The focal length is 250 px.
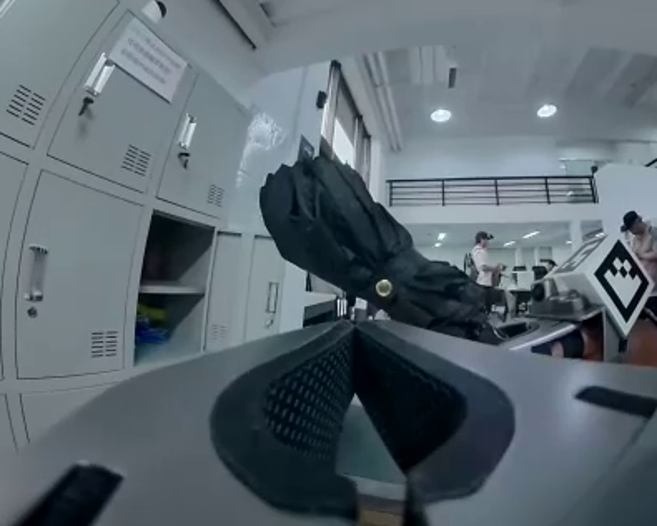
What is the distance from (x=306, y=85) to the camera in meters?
2.12

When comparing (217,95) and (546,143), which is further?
(546,143)

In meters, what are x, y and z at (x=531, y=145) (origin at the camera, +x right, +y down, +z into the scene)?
(5.358, -2.823, 4.904)

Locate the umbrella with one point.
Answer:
[343, 240]

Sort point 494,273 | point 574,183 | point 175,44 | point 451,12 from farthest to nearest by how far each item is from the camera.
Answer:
1. point 574,183
2. point 494,273
3. point 451,12
4. point 175,44

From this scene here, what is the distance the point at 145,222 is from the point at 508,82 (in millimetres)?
5902

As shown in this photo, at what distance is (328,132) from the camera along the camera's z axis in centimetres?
355.4

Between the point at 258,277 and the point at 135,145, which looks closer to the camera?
the point at 135,145

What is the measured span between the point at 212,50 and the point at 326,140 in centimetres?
258.7

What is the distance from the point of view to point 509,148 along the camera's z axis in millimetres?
5153

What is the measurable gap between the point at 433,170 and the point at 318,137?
4.61m

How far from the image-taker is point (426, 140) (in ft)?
19.35

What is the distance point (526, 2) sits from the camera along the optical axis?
0.66 meters

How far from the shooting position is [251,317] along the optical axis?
0.81 m

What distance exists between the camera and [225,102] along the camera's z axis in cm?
74.7

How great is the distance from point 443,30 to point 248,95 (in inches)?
52.22

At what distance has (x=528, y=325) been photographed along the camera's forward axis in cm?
19.3

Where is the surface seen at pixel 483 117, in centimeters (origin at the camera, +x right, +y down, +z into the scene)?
(364.7, -326.0, 456.3)
